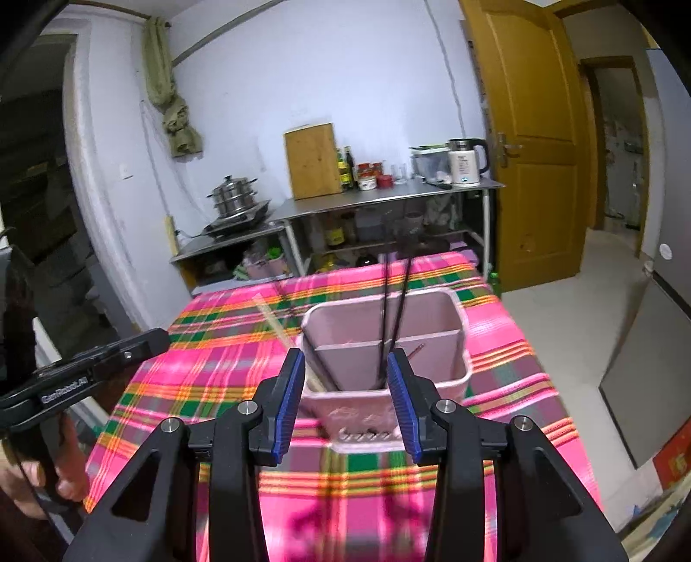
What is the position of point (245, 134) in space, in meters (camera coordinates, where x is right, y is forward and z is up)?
(-0.633, 1.416, 1.007)

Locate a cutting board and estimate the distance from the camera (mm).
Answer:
(311, 159), 1461 mm

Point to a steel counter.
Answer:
(380, 194)

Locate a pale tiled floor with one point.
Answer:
[595,276]

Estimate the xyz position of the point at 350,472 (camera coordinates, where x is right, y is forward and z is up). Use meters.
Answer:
(0.006, 0.239, -0.197)

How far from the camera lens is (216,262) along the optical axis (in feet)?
4.856

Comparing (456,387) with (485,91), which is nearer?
(456,387)

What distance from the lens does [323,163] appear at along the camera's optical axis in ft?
4.788

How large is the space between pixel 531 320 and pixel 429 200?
3.024 feet

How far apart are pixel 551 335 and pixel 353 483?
4.705 ft

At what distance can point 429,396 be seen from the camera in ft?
0.281

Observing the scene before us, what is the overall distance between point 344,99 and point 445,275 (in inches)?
53.97

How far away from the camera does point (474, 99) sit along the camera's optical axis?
1224mm

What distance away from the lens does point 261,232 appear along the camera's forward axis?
4.066 ft

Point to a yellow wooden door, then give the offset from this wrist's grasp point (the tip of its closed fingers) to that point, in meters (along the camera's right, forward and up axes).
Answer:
(531, 143), offset (1.034, 0.895, 0.850)

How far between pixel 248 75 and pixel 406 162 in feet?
3.913

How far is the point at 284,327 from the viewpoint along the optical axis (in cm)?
49.6

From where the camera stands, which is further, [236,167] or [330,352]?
[236,167]

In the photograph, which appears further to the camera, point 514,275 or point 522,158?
point 514,275

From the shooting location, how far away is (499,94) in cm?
91.7

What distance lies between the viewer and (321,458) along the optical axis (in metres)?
0.260
